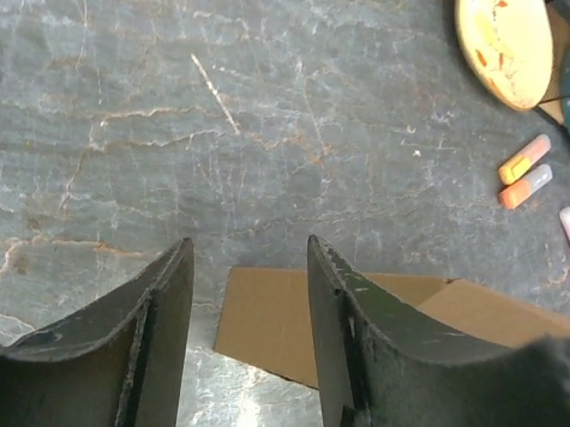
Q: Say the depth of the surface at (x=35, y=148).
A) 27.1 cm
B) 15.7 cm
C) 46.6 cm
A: A)
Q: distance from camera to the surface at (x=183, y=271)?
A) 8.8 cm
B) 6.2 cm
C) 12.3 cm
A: C)
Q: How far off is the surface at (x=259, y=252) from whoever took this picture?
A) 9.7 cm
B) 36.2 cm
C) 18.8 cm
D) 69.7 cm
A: B)
